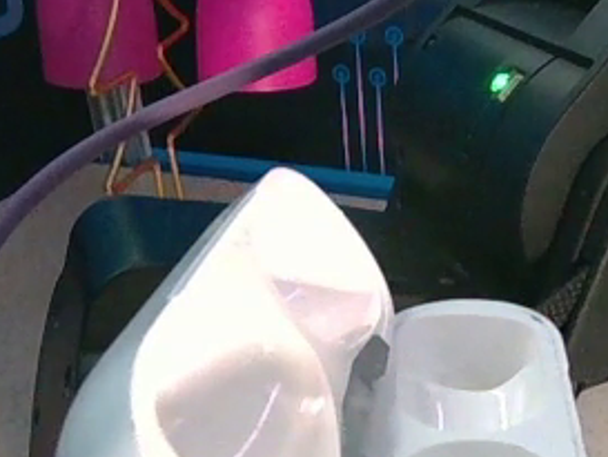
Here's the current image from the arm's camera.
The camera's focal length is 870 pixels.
- what depth is pixel [210, 148] at
In meters, please. Tell me briefly.
- Looking through the camera, pixel [210, 148] is about 0.931 m away.
- What is the depth value of pixel [228, 217] in meters? Tell me briefly.
- In this image, the depth of pixel [228, 217] is roughly 0.080 m.
- For this image, determine the depth of pixel [448, 81]. In meters, please. Tell me briefly.
- Measured from the camera, pixel [448, 81] is 0.190 m away.
- whether pixel [477, 373] is farther from the viewer than pixel [569, 117]
Answer yes or no.
- no
